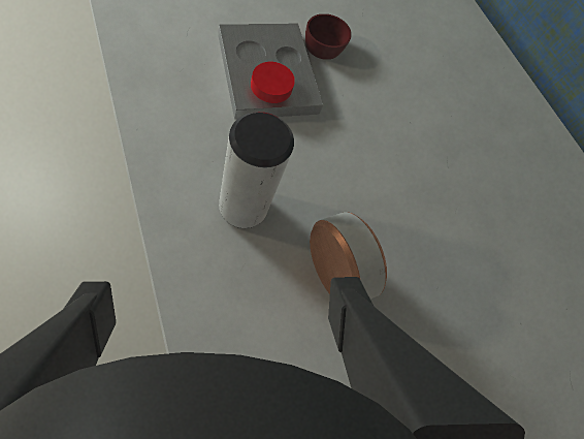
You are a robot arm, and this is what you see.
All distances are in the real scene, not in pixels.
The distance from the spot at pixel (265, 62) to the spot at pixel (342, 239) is 25.6 cm.
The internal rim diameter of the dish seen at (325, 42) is 5.6 cm.
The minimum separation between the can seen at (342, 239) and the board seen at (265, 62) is 15.8 cm.
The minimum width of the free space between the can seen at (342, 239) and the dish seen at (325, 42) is 24.8 cm.
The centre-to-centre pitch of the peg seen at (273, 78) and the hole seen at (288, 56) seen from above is 5.7 cm.
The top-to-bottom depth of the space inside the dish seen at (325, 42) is 2.3 cm.
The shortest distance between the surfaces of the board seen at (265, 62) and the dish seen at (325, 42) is 0.5 cm.
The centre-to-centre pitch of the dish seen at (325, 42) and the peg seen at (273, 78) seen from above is 12.5 cm.
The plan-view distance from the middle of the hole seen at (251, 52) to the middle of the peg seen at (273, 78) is 5.9 cm.
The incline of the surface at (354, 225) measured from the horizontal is 26°.
